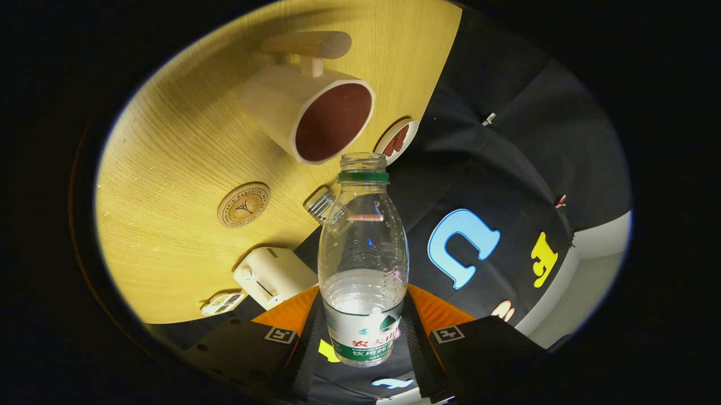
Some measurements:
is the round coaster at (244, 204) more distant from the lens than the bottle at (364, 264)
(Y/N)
Y
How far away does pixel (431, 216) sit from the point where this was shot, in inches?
The estimated depth of pixel (431, 216) from the camera is 27 inches.
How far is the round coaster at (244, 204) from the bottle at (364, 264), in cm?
Going straight from the round coaster at (244, 204) to the bottle at (364, 264) covers 23 centimetres.
